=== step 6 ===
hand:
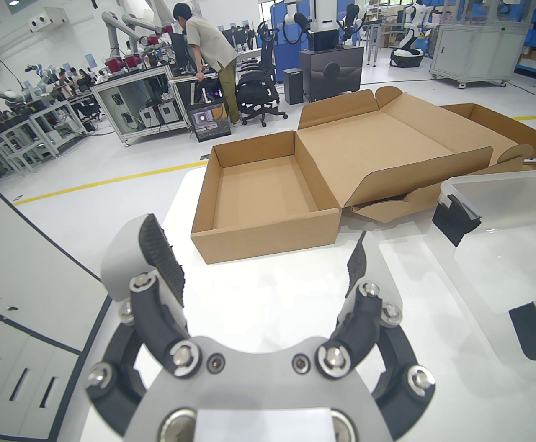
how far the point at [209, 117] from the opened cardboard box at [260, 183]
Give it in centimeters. approx 259 centimeters
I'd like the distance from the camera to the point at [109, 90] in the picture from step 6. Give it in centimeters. It's roughly 270 centimeters from the lens.
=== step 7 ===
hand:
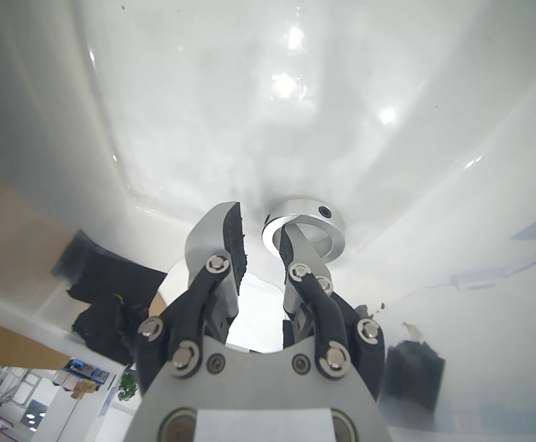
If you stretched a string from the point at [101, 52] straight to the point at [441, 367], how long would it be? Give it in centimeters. Roughly 19 centimeters in a straight line.
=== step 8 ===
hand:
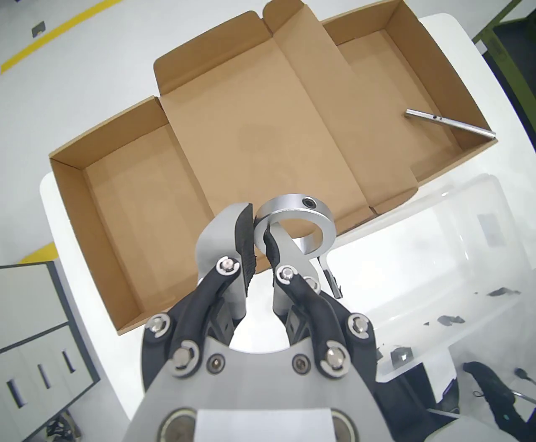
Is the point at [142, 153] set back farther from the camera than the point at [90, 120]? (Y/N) N
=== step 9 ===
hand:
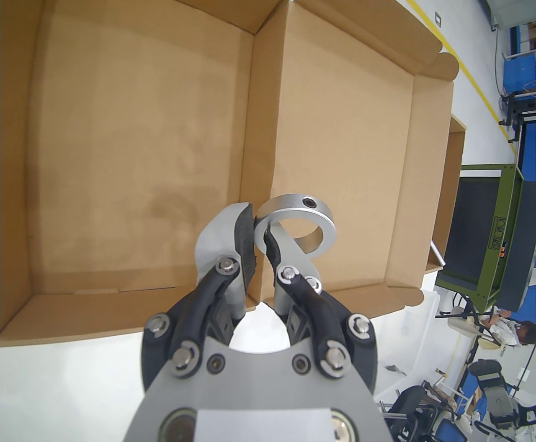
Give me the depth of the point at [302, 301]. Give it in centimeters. I'd say 8 centimeters.
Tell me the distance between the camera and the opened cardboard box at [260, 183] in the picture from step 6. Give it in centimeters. Roughly 46 centimeters.
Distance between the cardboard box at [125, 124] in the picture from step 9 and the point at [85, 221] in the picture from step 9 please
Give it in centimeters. ~10 centimeters
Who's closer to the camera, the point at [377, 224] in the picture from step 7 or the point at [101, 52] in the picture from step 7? The point at [101, 52] in the picture from step 7 is nearer.
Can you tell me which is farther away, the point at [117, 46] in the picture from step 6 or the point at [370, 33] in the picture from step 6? the point at [370, 33] in the picture from step 6
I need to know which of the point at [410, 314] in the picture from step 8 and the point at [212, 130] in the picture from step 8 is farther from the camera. Probably the point at [410, 314] in the picture from step 8.
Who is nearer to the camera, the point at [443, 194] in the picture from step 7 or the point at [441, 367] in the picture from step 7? The point at [441, 367] in the picture from step 7.
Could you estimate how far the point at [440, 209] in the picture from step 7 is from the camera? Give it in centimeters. The depth is 10 centimeters.
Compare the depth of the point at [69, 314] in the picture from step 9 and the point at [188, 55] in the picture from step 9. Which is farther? The point at [188, 55] in the picture from step 9 is the farther one.
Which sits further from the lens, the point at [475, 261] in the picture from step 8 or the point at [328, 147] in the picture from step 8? the point at [475, 261] in the picture from step 8
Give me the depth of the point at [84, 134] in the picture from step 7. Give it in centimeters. 10 centimeters from the camera.
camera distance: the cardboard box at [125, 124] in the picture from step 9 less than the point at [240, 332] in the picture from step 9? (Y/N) Y
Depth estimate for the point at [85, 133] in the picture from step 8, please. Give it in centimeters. I'd estimate 31 centimeters.
